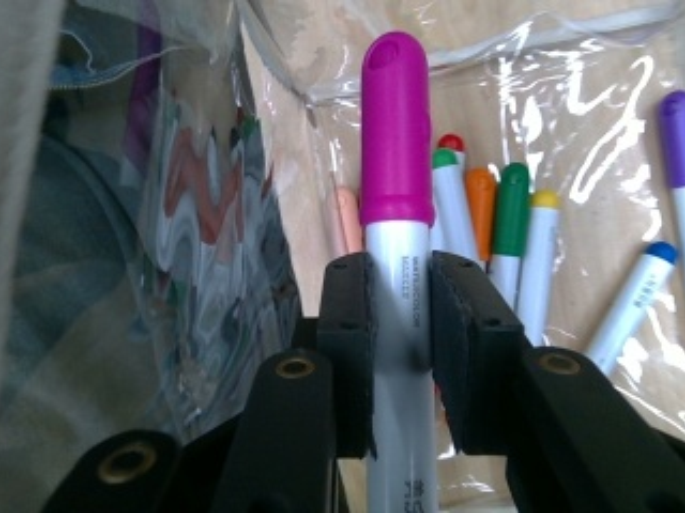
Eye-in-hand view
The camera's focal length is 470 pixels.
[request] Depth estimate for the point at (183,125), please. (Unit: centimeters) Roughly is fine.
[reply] 30 centimeters.
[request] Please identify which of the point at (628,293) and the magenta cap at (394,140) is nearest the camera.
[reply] The magenta cap at (394,140).
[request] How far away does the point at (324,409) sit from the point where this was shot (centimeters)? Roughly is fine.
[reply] 6 centimeters.
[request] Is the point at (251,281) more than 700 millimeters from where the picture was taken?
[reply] No.
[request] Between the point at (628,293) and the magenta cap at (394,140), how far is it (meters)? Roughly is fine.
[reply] 0.18 meters.
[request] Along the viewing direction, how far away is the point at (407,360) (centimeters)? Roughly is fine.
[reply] 10 centimeters.
